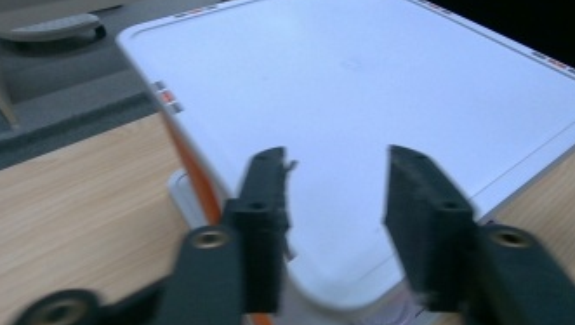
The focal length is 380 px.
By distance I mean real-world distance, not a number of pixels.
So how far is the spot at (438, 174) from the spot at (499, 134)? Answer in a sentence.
The actual distance between the spot at (438, 174) and the spot at (499, 134) is close to 14.3 cm.
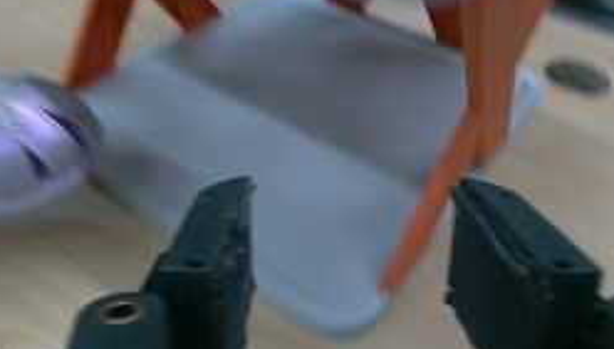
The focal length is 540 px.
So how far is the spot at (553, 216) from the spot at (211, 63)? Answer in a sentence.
The actual distance between the spot at (553, 216) and the spot at (211, 63) is close to 24.0 cm.
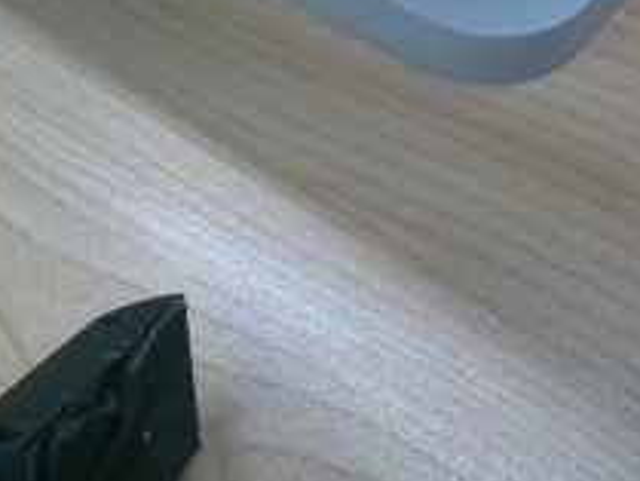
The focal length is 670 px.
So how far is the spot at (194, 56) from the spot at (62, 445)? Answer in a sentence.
The actual distance between the spot at (194, 56) and the spot at (62, 445) is close to 10.2 cm.
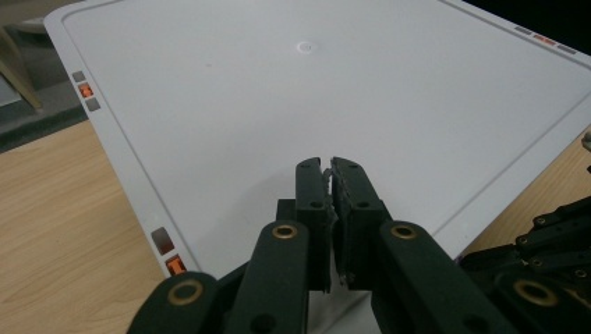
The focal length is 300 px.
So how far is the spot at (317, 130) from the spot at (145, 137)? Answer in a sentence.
The actual distance between the spot at (317, 130) and the spot at (145, 137) is close to 7.5 cm.
